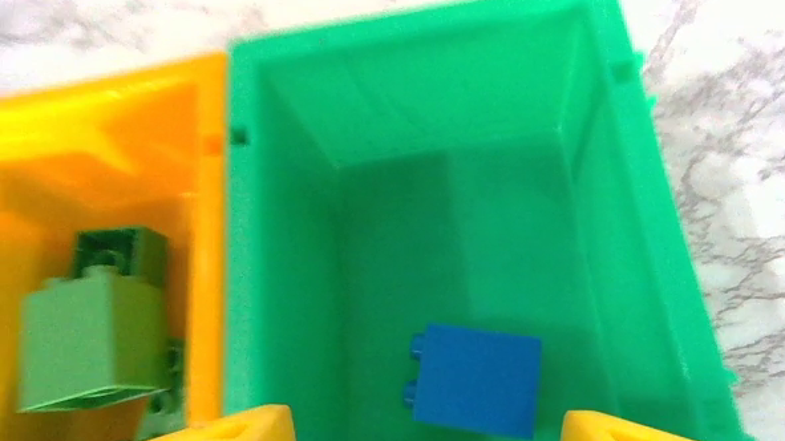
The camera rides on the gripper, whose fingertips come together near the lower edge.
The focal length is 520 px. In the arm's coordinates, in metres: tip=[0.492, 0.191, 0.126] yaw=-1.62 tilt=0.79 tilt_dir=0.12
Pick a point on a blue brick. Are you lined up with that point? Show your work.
Blue brick: at (476, 383)
Going straight down, the gripper lands at: (469, 429)
Offset right in the image ≈ 0.002 m
Offset up in the image ≈ 0.014 m
Image right, in the arm's axes = (cos(yaw), sin(yaw)) = (cos(-1.62), sin(-1.62)) = (-0.049, -0.999)
Image up, in the arm's axes = (-sin(yaw), cos(yaw)) = (0.999, -0.049)
Move = offset right · image right + offset up · image up = 0.002 · (-0.049, -0.999) + 0.014 · (0.999, -0.049) = (0.014, -0.003) m
New position = tip + move = (0.492, 0.191) + (0.014, -0.003) = (0.506, 0.188) m
Length of the move = √(0.014² + (-0.003)²) = 0.014 m
Lined up (within 0.02 m)? 0.014 < 0.02, so yes
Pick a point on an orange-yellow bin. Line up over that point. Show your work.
Orange-yellow bin: at (116, 150)
Going straight down, the gripper lands at: (469, 429)
Offset right in the image ≈ -0.132 m
Offset up in the image ≈ 0.101 m
Image right, in the arm's axes = (cos(yaw), sin(yaw)) = (cos(-1.62), sin(-1.62)) = (-0.049, -0.999)
Image up, in the arm's axes = (-sin(yaw), cos(yaw)) = (0.999, -0.049)
Move = offset right · image right + offset up · image up = -0.132 · (-0.049, -0.999) + 0.101 · (0.999, -0.049) = (0.107, 0.127) m
New position = tip + move = (0.492, 0.191) + (0.107, 0.127) = (0.599, 0.318) m
Length of the move = √(0.107² + 0.127²) = 0.166 m
Lined up before moving (within 0.02 m)? 0.166 ≥ 0.02, so no
